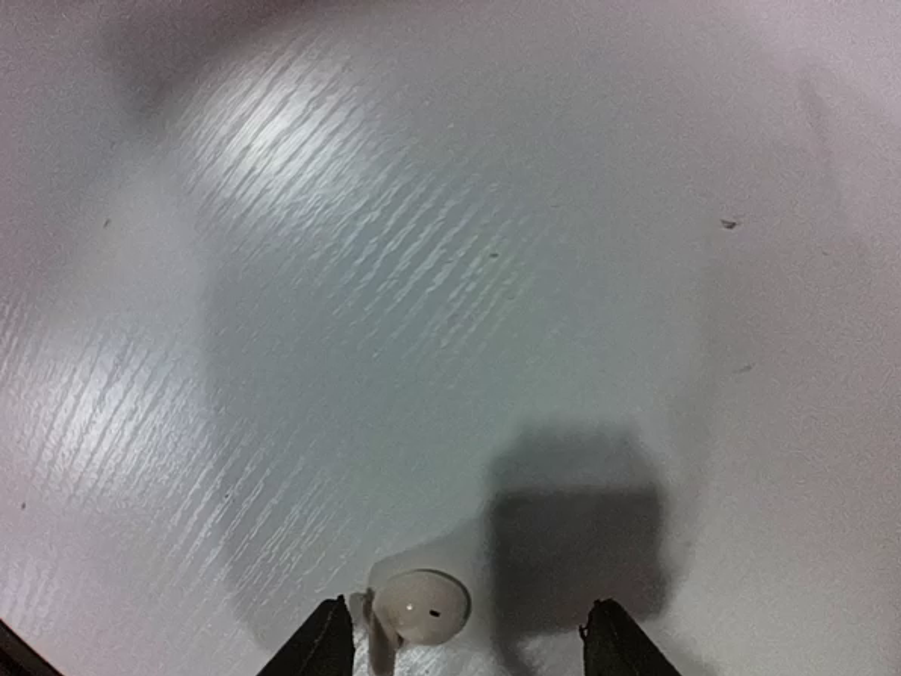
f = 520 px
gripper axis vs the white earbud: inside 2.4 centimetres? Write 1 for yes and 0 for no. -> 1
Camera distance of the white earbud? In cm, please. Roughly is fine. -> Estimated at 10 centimetres.
